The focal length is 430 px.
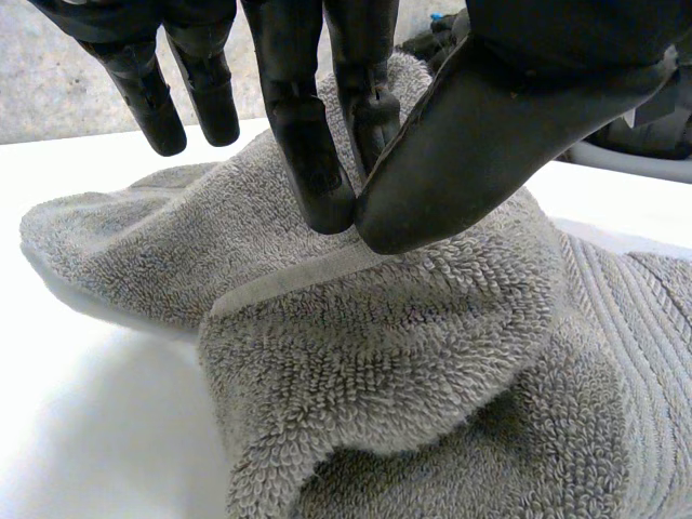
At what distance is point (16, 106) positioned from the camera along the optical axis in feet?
1.841

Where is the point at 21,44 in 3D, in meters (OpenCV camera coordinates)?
(-0.423, -0.283, 0.547)

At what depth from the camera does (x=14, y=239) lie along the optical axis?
0.920ft

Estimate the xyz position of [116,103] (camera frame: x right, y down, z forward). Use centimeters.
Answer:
(-36.2, -25.1, 66.0)

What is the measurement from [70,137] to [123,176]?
0.851 ft

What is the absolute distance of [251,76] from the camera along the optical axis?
2.811ft

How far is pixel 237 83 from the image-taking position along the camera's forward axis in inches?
32.91

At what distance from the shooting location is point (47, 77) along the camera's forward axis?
1.897ft

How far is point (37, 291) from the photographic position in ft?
0.733

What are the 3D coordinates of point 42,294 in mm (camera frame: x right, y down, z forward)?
(-160, 17, 221)

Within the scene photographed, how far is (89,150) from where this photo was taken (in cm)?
55.2

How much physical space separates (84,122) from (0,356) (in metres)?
0.575

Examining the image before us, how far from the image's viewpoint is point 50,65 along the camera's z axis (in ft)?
1.896

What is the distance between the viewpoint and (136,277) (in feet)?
0.651
